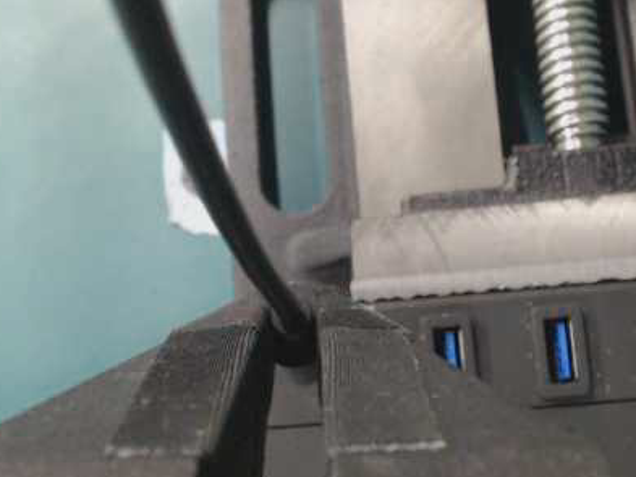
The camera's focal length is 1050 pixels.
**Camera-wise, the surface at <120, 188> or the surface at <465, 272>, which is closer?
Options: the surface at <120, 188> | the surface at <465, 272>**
the surface at <465, 272>

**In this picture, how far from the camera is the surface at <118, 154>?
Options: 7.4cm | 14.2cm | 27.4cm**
27.4cm

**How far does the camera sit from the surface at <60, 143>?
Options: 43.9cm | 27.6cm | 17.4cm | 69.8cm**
27.6cm

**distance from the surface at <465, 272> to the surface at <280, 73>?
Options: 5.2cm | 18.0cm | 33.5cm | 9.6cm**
9.6cm

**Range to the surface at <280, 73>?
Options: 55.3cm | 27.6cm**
27.6cm

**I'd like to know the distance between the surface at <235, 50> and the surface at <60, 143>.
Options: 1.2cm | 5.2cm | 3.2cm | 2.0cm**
5.2cm

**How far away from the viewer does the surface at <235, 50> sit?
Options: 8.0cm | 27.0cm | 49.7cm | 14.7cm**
27.0cm

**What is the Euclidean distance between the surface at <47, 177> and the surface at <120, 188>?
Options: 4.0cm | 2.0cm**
2.0cm

